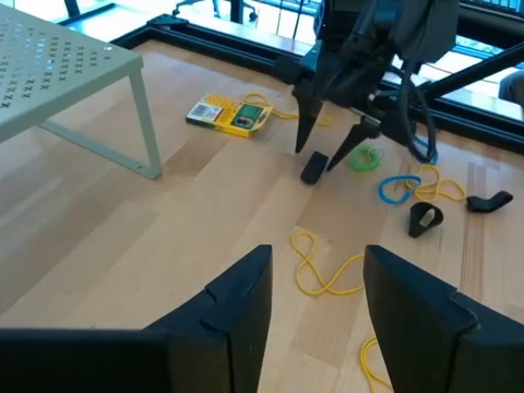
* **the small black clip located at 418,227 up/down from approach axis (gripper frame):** Down 4.5 inches
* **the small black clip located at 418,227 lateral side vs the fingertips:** Right
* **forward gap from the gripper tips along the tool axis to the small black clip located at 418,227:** 10.9 inches
